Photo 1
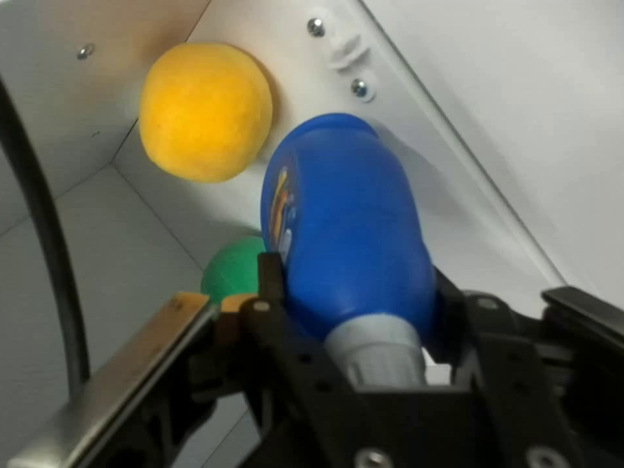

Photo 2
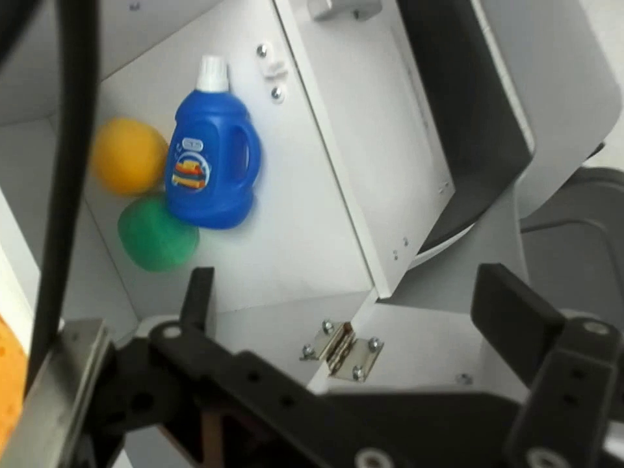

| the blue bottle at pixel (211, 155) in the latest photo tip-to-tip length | 4 inches |
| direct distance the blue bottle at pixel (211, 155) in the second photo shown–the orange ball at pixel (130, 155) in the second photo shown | 3 inches |
